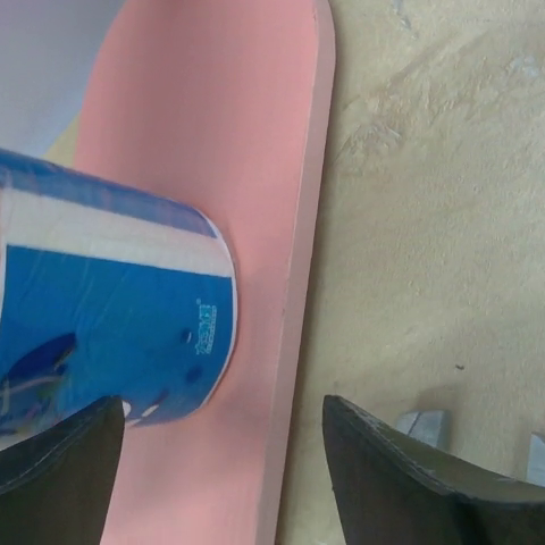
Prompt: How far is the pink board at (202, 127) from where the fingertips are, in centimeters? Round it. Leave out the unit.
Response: 15

